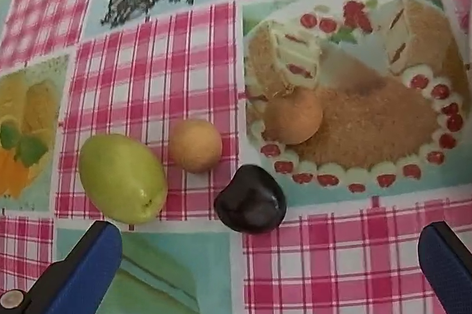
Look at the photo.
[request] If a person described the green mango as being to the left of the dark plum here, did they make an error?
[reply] no
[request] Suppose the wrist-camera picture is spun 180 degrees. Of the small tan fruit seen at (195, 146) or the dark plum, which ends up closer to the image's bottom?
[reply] the small tan fruit
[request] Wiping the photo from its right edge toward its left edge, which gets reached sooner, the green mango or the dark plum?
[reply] the dark plum
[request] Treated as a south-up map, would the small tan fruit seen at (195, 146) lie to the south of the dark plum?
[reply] yes
